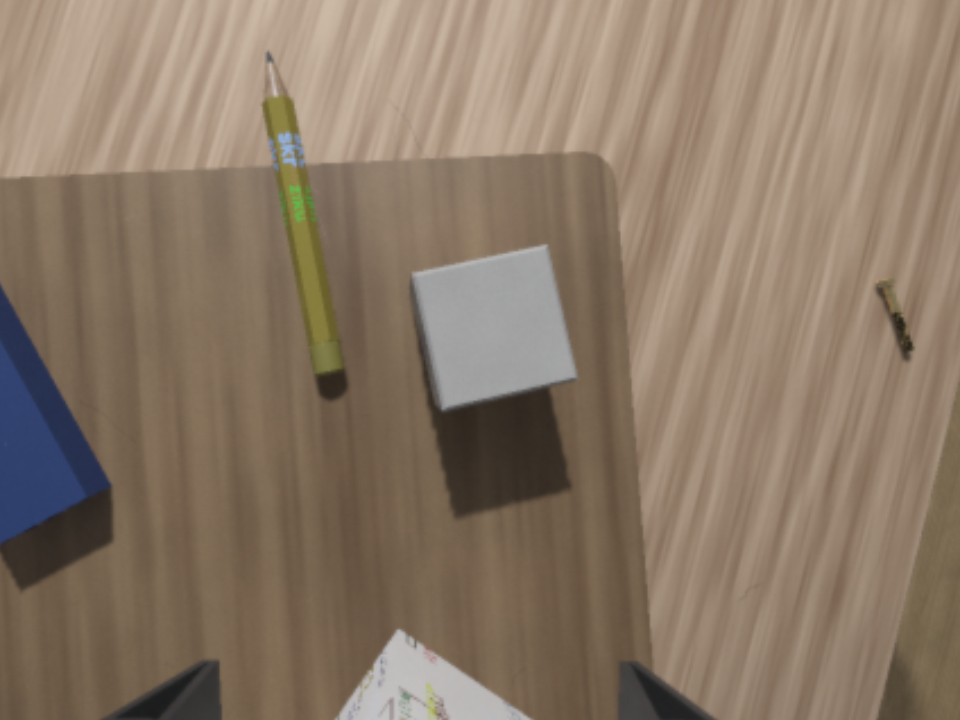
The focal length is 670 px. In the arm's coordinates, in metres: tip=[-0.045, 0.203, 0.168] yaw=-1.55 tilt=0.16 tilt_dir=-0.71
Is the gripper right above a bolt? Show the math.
Bolt: pixel (897, 313)
Going straight down, the gripper lands at: (409, 565)
Error right in the image ≈ 0.160 m
Error up in the image ≈ 0.078 m
Image right, in the arm's axes = (cos(yaw), sin(yaw)) = (cos(-1.55), sin(-1.55)) = (0.021, -1.000)
Image up, in the arm's axes = (-sin(yaw), cos(yaw)) = (1.000, 0.021)
Move = error right × image right + error up × image up = 0.160 × (0.021, -1.000) + 0.078 × (1.000, 0.021) = (0.081, -0.158) m
Target = tip + move = (-0.045, 0.203) + (0.081, -0.158) = (0.036, 0.045) m
Distance to move = √(0.081² + (-0.158)²) = 0.178 m
Lined up (within 0.02 m)? 0.178 ≥ 0.02, so no
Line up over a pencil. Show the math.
Pencil: pixel (302, 225)
Going straight down, the gripper lands at: (409, 565)
Error right in the image ≈ -0.031 m
Error up in the image ≈ 0.103 m
Image right, in the arm's axes = (cos(yaw), sin(yaw)) = (cos(-1.55), sin(-1.55)) = (0.021, -1.000)
Image up, in the arm's axes = (-sin(yaw), cos(yaw)) = (1.000, 0.021)
Move = error right × image right + error up × image up = -0.031 × (0.021, -1.000) + 0.103 × (1.000, 0.021) = (0.102, 0.033) m
Target = tip + move = (-0.045, 0.203) + (0.102, 0.033) = (0.057, 0.236) m
Distance to move = √(0.102² + 0.033²) = 0.107 m
Lined up before moving (within 0.02 m)? 0.107 ≥ 0.02, so no
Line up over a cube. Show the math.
Cube: pixel (492, 329)
Going straight down, the gripper lands at: (409, 565)
Error right in the image ≈ 0.021 m
Error up in the image ≈ 0.071 m
Image right, in the arm's axes = (cos(yaw), sin(yaw)) = (cos(-1.55), sin(-1.55)) = (0.021, -1.000)
Image up, in the arm's axes = (-sin(yaw), cos(yaw)) = (1.000, 0.021)
Move = error right × image right + error up × image up = 0.021 × (0.021, -1.000) + 0.071 × (1.000, 0.021) = (0.071, -0.020) m
Target = tip + move = (-0.045, 0.203) + (0.071, -0.020) = (0.026, 0.183) m
Distance to move = √(0.071² + (-0.020)²) = 0.074 m
Lined up before moving (within 0.02 m)? 0.074 ≥ 0.02, so no
